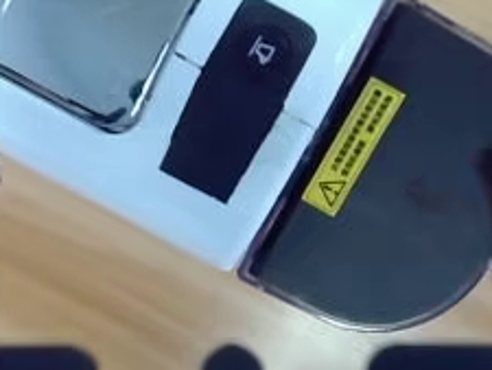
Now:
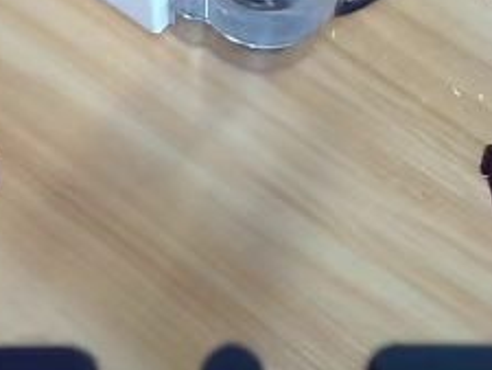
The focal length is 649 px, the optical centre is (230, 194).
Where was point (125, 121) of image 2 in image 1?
[229, 289]
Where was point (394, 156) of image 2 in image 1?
hidden
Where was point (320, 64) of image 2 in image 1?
hidden
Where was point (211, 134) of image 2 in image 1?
hidden
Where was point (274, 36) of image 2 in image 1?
hidden
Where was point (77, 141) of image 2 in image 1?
[194, 310]
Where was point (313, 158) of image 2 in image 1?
hidden
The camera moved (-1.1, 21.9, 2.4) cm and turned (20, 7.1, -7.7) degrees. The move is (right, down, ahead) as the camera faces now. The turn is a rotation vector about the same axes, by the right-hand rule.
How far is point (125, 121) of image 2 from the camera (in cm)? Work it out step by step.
In image 1: (229, 289)
Lens distortion: small
Without the rotation = (229, 289) rotated by (-20, -7.1, 7.7) degrees = (111, 539)
Shift in y = 539 - 121 = 418 px
Pixels from centre = 539 - 194 = 345 px
Depth = (focal length × move down - pixels from centre × move ahead) / shift = (649 × 21.9 - 345 × 2.4) / 418 = (14213.1 - 828) / 418 = 13385.1 / 418 = 32.0 cm
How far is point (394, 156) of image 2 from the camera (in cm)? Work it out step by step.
In image 1: hidden, so can't triangulate
Estimated depth ≈ 32.5 cm
